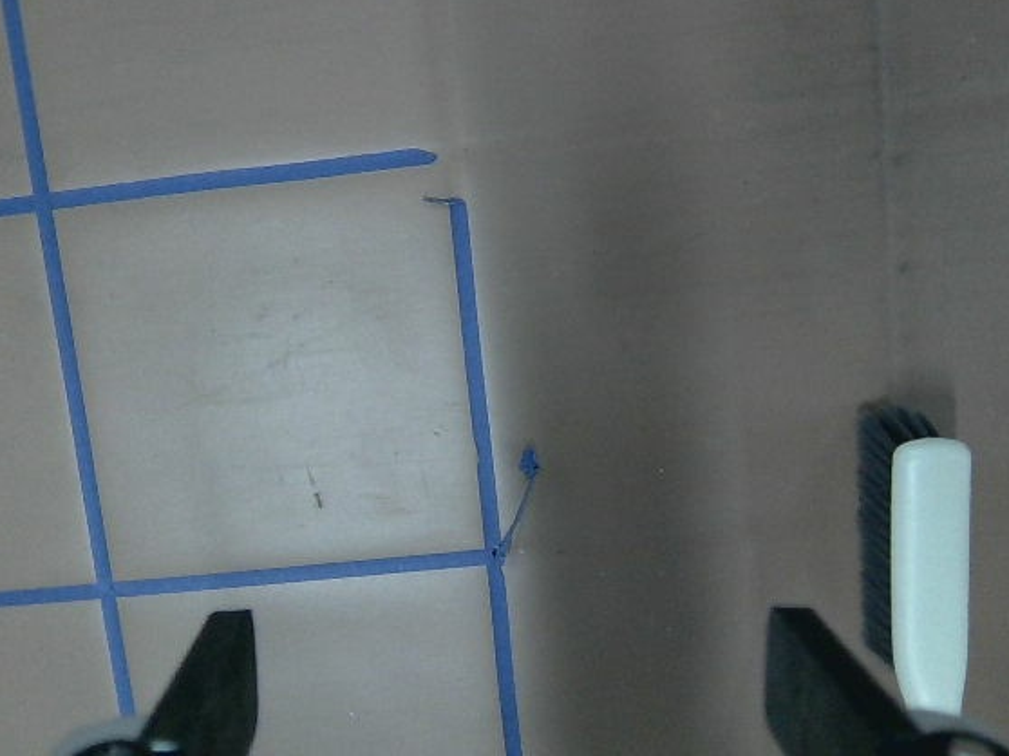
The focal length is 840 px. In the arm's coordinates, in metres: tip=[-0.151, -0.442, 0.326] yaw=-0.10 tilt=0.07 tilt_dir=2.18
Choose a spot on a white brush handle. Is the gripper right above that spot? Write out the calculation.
White brush handle: pixel (932, 467)
Going straight down, the gripper lands at: (503, 387)
Offset right in the image ≈ 0.218 m
Offset up in the image ≈ -0.037 m
Image right, in the arm's axes = (cos(yaw), sin(yaw)) = (cos(-0.10), sin(-0.10)) = (0.995, -0.100)
Image up, in the arm's axes = (-sin(yaw), cos(yaw)) = (0.100, 0.995)
Move = offset right * image right + offset up * image up = 0.218 * (0.995, -0.100) + (-0.037) * (0.100, 0.995) = (0.213, -0.059) m
New position = tip + move = (-0.151, -0.442) + (0.213, -0.059) = (0.062, -0.501) m
Length of the move = sqrt(0.213^2 + (-0.059)^2) = 0.221 m
Lined up (within 0.02 m)? 0.221 >= 0.02, so no
